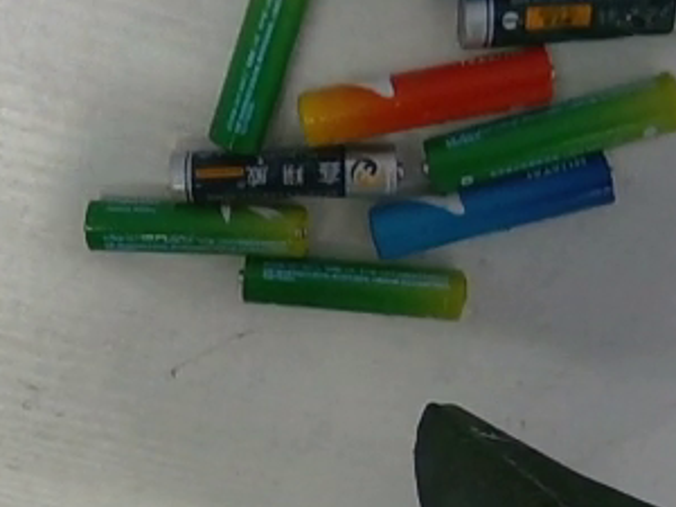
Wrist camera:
closest between point (573, 478) and point (393, 235):
Point (573, 478).
point (316, 413) vs point (127, 39) farther:
Point (316, 413).
Euclidean point (393, 235)–point (573, 478):
2.7 inches.
Euclidean point (23, 32)–point (354, 485):
4.8 inches.
closer to viewer point (354, 485) vs point (23, 32):
Point (23, 32).
sensor-to-point (111, 32) distance:
6.4 inches.
